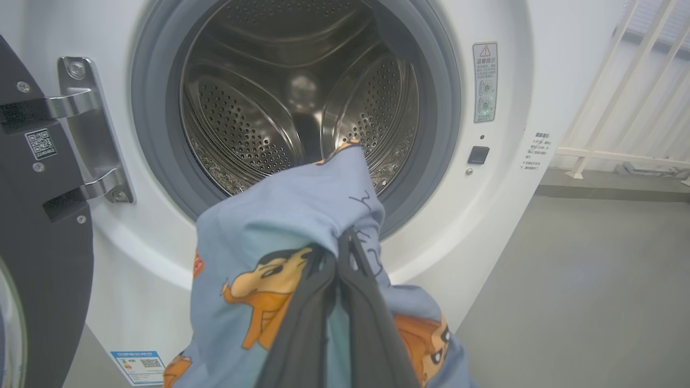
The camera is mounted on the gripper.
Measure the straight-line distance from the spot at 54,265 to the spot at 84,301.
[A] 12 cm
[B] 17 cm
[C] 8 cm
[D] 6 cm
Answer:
D
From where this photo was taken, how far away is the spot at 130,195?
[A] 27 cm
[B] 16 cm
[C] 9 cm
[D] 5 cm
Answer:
A
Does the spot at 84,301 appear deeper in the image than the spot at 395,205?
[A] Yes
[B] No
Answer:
B
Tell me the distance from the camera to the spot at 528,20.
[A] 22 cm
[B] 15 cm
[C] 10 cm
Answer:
A
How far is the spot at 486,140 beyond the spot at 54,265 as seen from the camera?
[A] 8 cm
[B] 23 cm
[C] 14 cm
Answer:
A
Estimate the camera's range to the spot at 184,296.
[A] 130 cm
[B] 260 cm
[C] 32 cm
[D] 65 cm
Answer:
C
